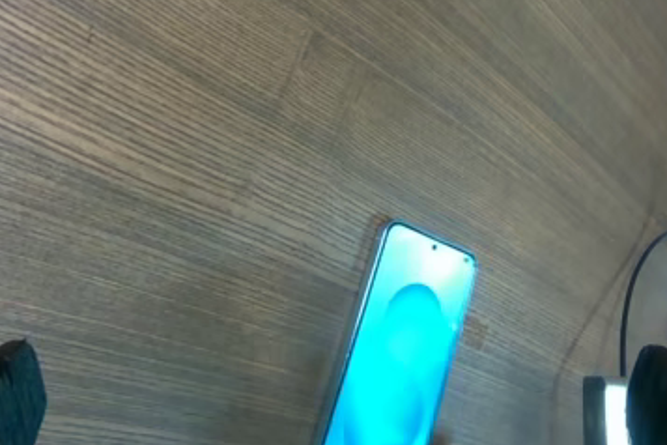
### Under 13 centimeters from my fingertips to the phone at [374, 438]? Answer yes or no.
No

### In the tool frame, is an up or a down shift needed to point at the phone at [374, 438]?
Down

